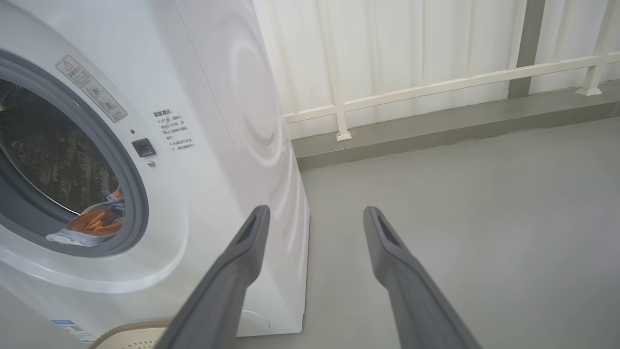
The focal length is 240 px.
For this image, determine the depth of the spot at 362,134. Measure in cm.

123.1

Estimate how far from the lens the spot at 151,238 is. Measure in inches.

15.6

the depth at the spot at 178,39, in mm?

237

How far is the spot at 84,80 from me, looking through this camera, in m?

0.261

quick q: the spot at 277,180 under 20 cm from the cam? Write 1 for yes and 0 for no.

0

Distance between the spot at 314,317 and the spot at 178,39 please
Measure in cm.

57.5

